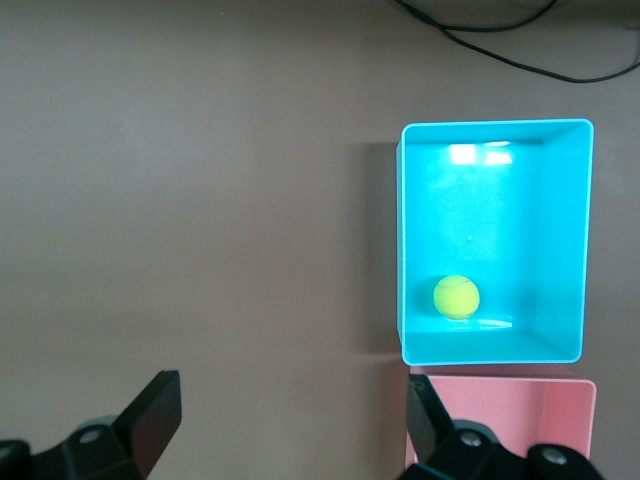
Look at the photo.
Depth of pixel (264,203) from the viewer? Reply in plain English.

From the viewpoint of this photo, pixel (264,203) is 0.598 m away.

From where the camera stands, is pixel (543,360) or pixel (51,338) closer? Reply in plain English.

Measured from the camera, the closer of pixel (543,360) and pixel (51,338) is pixel (543,360).

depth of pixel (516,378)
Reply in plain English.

Looking through the camera, pixel (516,378) is about 0.518 m away.

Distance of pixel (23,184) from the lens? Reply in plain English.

Looking through the camera, pixel (23,184) is about 0.606 m away.

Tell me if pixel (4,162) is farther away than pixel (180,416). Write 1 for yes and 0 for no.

1

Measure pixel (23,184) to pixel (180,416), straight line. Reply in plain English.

Pixel (23,184) and pixel (180,416) are 0.637 m apart.

